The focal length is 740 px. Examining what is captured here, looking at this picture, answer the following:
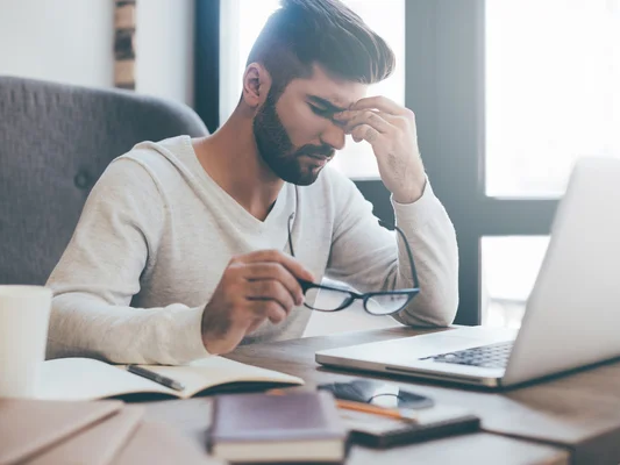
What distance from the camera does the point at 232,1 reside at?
2.34 metres

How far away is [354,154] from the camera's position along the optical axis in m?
2.11

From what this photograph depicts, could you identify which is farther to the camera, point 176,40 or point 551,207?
point 176,40

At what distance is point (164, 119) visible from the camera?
160 cm

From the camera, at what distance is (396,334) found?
125cm

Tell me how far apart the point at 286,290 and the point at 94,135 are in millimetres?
844

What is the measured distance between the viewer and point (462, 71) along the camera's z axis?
182 cm

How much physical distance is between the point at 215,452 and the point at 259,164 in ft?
3.35

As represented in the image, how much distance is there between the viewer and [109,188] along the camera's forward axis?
1.24m

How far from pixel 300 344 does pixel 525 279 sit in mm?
913

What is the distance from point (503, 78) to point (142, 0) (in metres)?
1.07

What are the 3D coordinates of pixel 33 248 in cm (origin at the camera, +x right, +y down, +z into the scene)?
(-52, 3, 140)

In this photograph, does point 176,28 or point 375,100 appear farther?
point 176,28

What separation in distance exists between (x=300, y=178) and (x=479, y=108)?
606 millimetres

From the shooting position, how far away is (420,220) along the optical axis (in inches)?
53.9

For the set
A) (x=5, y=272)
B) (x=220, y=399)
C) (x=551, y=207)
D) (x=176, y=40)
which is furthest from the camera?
(x=176, y=40)

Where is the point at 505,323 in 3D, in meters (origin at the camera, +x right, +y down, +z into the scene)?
(0.49, 0.23, 1.88)

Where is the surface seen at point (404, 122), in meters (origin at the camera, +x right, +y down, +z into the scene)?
(0.18, -0.21, 1.40)

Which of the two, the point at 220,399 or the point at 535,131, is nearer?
the point at 220,399

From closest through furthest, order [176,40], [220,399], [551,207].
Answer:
[220,399] < [551,207] < [176,40]

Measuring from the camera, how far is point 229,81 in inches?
91.5

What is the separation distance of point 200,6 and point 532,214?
125cm

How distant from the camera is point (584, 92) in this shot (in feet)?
5.71
